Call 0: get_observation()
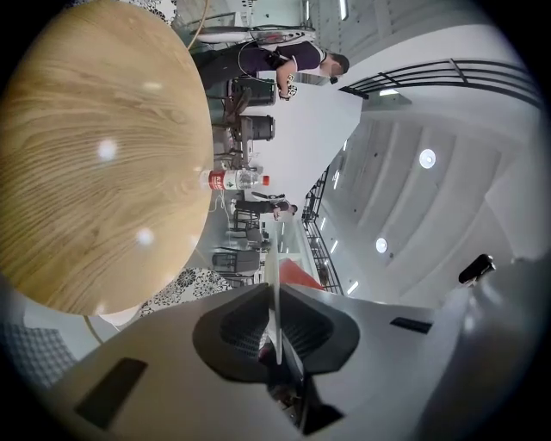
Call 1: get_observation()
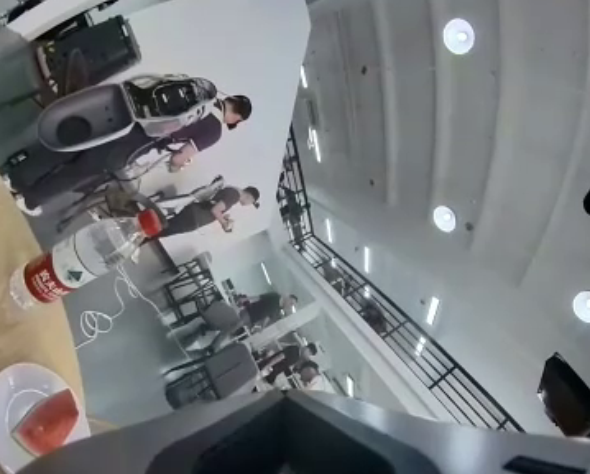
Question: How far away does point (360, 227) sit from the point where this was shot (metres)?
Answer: about 6.02 meters

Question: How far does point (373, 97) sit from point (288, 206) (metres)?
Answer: about 3.09 meters

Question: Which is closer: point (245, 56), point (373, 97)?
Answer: point (245, 56)

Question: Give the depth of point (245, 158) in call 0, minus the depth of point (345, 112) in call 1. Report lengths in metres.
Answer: -4.13 meters

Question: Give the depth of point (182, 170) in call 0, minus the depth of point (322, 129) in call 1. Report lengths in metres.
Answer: -5.90 meters

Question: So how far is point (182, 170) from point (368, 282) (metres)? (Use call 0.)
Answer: about 5.80 meters

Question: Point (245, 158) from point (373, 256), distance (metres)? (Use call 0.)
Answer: about 5.29 meters

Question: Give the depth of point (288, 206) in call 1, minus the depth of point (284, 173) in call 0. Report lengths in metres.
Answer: 2.39 meters

